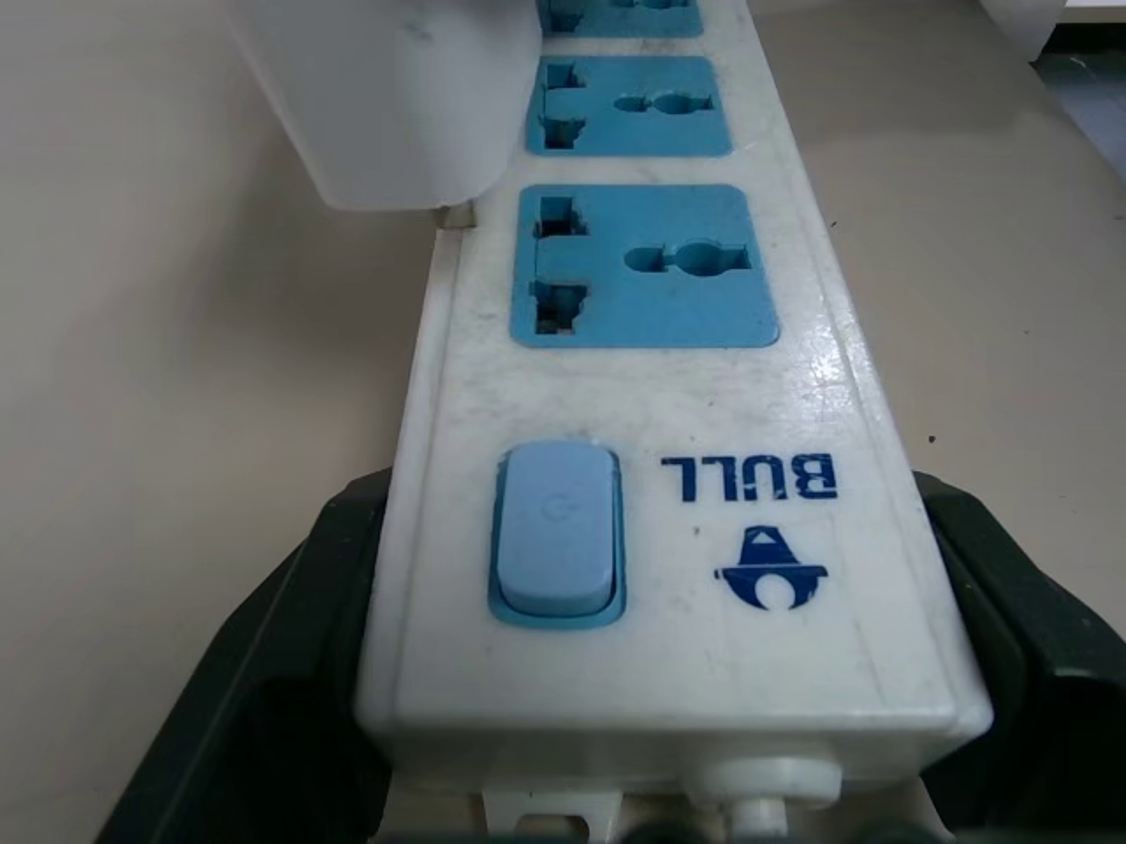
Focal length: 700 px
Give me the longest visible dimension of the blue switch. [inches] Tip to tip, the blue switch measures about 0.7 in.
Can I get the width of the blue switch (inches)? In reality, the blue switch is 0.5 in wide.
Say the depth of the blue switch. [inches] Relative to the camera, the blue switch sits at a depth of 2.5 in.
